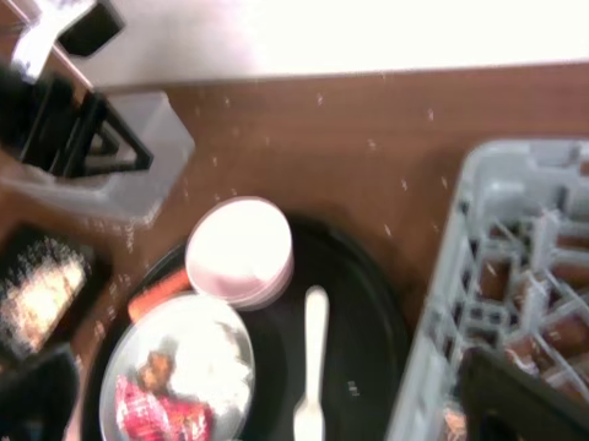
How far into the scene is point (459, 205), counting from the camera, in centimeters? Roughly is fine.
31 cm.
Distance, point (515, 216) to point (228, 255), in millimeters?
292 mm.
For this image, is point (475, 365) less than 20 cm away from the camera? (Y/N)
Y.
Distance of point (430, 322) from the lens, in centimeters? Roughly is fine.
27 cm.
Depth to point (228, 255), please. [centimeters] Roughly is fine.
46 cm.
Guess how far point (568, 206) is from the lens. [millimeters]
344 mm.
